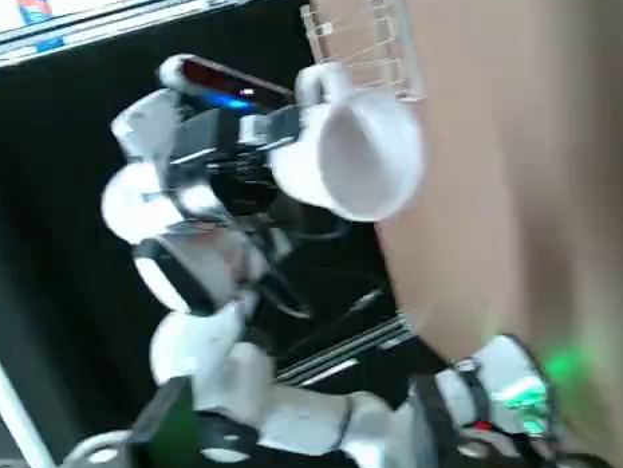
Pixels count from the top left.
### I'd like to know the width of the white cup at (353, 165). Report lengths in millimetres. Leave out the unit.
89

